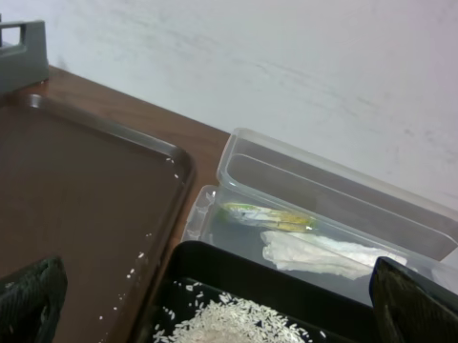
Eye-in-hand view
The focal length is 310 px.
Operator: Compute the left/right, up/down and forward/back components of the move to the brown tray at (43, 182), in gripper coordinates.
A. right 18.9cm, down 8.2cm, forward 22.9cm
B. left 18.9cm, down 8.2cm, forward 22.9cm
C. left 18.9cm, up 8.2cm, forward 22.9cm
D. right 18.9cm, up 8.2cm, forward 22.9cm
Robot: B. left 18.9cm, down 8.2cm, forward 22.9cm
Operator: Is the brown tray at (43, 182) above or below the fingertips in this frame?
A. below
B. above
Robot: B. above
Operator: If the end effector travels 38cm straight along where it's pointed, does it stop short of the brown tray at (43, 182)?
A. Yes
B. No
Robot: B. No
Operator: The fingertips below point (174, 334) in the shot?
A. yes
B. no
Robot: B. no
